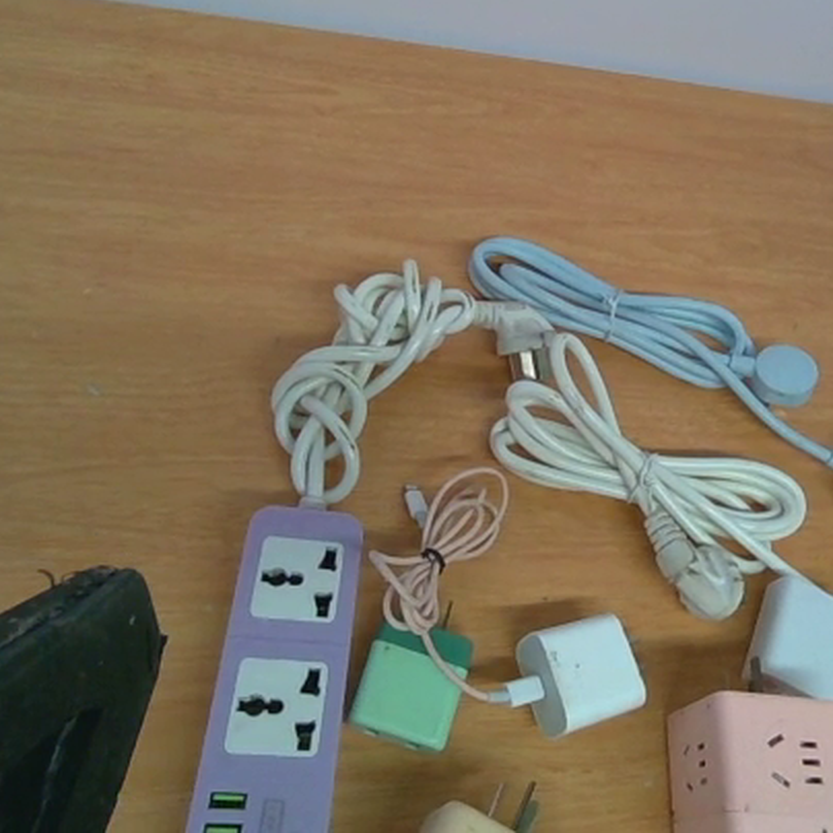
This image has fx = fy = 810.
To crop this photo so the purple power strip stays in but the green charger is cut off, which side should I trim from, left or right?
right
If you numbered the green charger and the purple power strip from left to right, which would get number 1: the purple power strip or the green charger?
the purple power strip
